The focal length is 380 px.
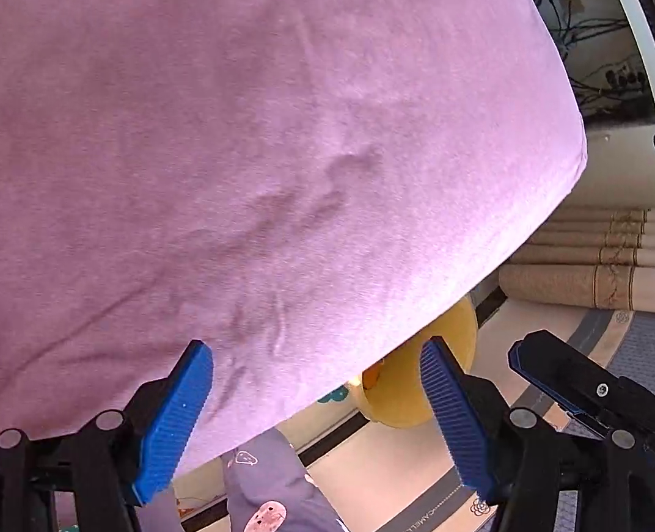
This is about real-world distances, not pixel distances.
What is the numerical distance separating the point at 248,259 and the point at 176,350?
0.073m

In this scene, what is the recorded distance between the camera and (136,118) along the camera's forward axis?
0.641 ft

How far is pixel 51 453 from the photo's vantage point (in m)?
0.065

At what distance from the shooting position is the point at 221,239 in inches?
8.92

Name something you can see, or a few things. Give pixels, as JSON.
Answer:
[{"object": "grey patterned rug", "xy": [563, 529]}]

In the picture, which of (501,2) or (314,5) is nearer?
(314,5)

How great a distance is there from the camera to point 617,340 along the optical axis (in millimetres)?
659

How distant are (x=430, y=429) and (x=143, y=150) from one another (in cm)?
77.3

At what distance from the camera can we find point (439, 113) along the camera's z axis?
0.945ft

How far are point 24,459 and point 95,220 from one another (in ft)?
0.544

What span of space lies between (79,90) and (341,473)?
821 millimetres

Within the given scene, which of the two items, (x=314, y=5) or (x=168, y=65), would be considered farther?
(x=314, y=5)

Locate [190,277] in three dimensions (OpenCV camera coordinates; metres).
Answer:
(-0.083, 0.008, 0.219)

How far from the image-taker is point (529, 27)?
37.0cm

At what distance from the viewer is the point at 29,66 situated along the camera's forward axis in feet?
0.513

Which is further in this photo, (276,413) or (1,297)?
(276,413)

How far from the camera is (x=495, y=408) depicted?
85 mm

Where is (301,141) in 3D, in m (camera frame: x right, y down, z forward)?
(-0.017, -0.084, 0.243)
